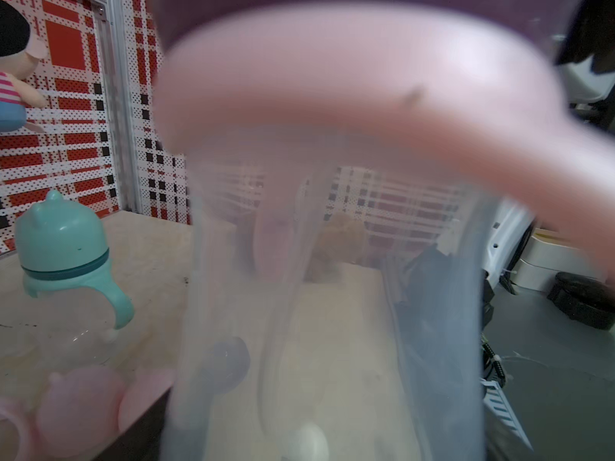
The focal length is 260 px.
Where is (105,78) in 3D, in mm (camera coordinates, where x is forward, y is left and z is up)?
(635, 483, 340)

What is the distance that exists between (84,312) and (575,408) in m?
0.67

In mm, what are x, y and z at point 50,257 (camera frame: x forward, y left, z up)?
(259, 247, -24)

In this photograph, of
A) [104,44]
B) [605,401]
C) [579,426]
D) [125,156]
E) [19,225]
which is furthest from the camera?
[125,156]

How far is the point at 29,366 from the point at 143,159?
0.55m

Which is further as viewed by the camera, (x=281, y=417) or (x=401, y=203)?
(x=401, y=203)

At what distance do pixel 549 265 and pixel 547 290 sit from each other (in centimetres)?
6.9

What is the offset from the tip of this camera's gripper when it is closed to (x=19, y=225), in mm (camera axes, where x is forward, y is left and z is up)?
(159, 274, 54)

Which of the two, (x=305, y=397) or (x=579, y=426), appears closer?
(x=305, y=397)

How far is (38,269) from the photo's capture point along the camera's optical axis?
10.34 inches

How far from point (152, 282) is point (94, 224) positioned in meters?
0.20

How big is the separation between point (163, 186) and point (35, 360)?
51.7cm

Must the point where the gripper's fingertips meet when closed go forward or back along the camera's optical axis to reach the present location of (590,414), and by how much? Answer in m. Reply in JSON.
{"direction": "forward", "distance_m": 0.269}

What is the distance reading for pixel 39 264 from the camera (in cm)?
26.1

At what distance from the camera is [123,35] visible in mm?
619

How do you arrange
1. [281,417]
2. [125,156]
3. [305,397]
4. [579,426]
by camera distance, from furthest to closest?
[125,156], [579,426], [305,397], [281,417]

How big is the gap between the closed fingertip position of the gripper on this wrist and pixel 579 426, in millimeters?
496

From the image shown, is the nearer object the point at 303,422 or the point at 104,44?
the point at 303,422

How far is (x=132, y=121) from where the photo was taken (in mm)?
696

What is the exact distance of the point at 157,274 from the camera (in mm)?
483

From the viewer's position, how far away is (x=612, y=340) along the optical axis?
0.53 m

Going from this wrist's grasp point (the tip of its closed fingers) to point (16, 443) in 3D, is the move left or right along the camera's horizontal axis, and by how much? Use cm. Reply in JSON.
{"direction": "left", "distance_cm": 26.3}

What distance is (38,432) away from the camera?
0.25 m

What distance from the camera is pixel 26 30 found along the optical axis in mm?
395

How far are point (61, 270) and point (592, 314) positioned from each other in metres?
0.93

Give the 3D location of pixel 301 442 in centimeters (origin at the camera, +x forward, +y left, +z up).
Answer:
(6.0, 0.1, -4.5)

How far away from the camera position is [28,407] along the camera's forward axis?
269 mm
